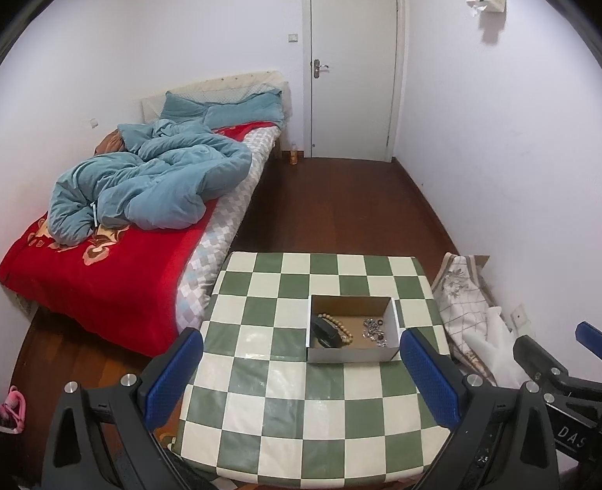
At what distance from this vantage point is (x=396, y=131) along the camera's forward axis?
2.18m

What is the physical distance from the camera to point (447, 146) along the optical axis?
128.3 cm

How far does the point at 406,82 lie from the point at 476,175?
1370mm

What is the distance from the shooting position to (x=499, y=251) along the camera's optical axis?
0.85 meters

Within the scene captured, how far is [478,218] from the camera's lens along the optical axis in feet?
3.37

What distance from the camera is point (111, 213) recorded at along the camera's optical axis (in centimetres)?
70.6

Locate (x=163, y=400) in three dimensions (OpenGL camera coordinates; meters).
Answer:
(-0.052, -0.057, -0.064)

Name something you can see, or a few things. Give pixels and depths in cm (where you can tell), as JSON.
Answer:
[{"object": "wooden bead bracelet", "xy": [339, 325]}, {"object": "bed", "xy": [115, 262], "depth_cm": 58.9}, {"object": "closed white door", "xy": [352, 75], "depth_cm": 182.6}, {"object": "shallow cardboard box", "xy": [351, 303], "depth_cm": 50.2}, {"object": "green-and-white checkered table", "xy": [282, 408], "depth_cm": 37.4}]

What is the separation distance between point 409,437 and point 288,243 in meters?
1.20

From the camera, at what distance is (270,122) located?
5.913 ft

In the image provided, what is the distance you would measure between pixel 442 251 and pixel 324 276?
114.6 cm

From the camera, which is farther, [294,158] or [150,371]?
[294,158]

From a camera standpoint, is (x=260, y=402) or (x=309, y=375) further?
(x=309, y=375)

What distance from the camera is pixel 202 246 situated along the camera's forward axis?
692mm

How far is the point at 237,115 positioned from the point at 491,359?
2347 mm

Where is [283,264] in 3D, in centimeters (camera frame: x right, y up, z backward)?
(-4.8, -5.3, -66.3)

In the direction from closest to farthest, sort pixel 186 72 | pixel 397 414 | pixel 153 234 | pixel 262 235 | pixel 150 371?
pixel 150 371 < pixel 397 414 < pixel 153 234 < pixel 262 235 < pixel 186 72

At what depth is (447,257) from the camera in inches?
34.68
